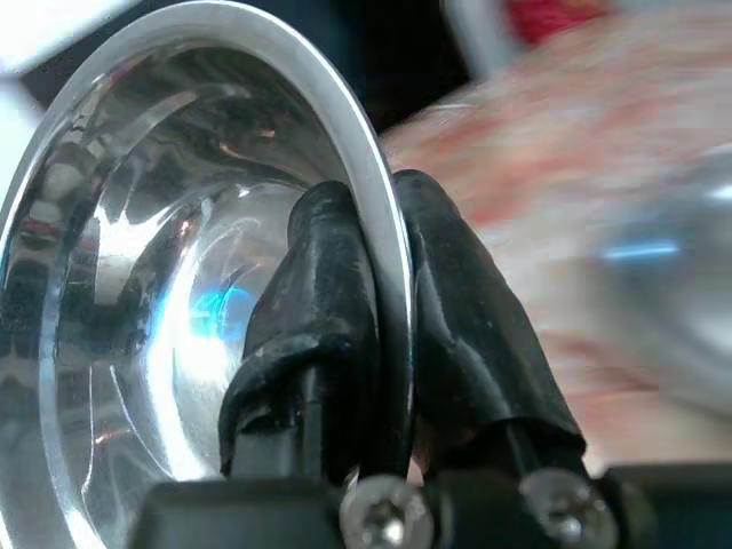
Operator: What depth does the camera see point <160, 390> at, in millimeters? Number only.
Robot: 146
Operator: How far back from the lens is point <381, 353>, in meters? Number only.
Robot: 0.063
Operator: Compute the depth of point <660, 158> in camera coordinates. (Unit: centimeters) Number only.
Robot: 37.1
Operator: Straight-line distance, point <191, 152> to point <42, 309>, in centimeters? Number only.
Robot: 7.2
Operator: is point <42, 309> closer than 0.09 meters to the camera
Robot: nope
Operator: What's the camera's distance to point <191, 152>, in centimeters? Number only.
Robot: 13.3
